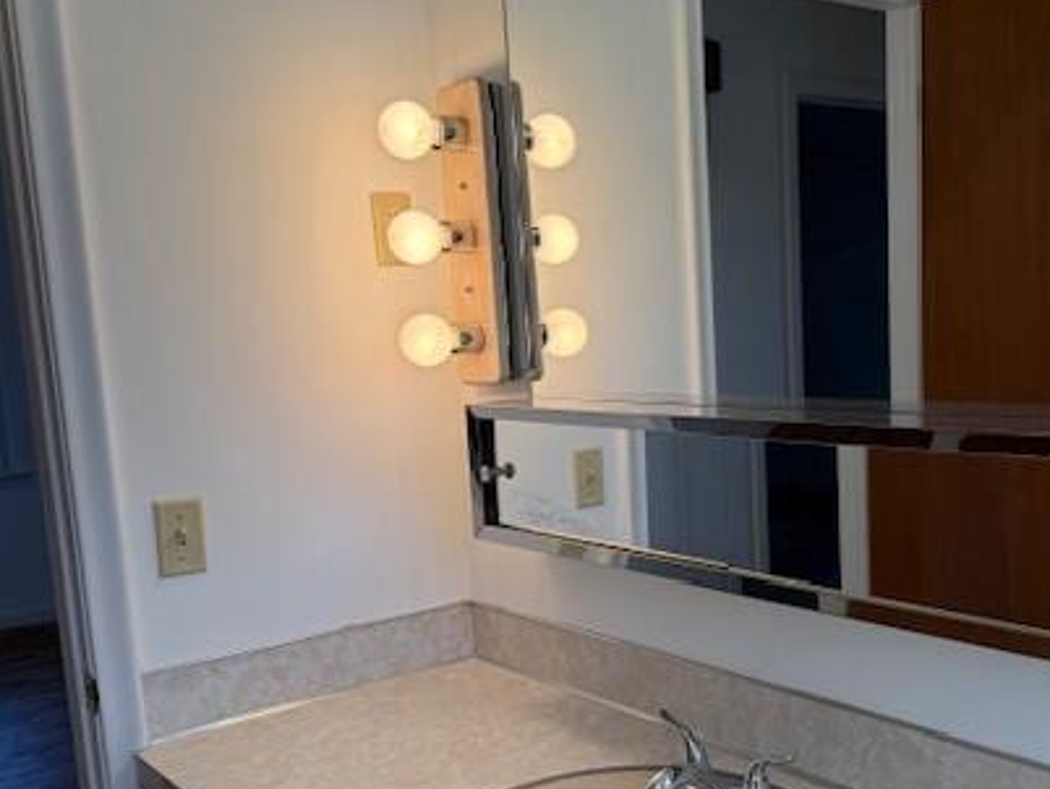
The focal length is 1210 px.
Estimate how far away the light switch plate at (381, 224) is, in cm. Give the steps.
Edges: (390, 190), (390, 267)
Actual size ≈ 12.0 cm
Size in the image = 267 − 190 = 77 px
Distance = focal length × actual size ÷ size in the image = 1210 × 12.0 ÷ 77 = 188.6 cm
